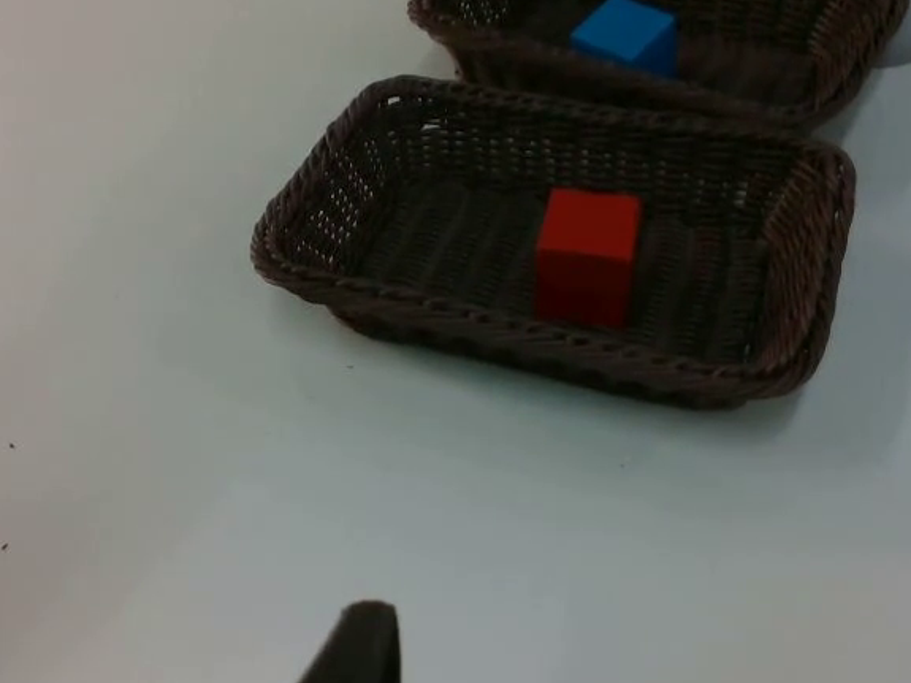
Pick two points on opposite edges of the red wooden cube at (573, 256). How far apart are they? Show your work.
Actual size: about 4.8 cm
Edges: (537, 251), (632, 264)
Size in the image = sqrt((632 - 537)^2 + (264 - 251)^2) = 96 px
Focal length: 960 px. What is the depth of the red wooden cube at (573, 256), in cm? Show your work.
Depth = focal length * actual size / size in the image = 960 * 4.8 / 96 = 48.0 cm
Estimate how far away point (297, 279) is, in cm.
49.1
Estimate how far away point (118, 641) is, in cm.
43.4
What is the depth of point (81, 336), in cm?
56.4
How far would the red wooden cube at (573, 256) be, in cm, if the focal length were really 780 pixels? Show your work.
Depth = focal length * actual size / size in the image = 780 * 4.8 / 96 = 39.0 cm
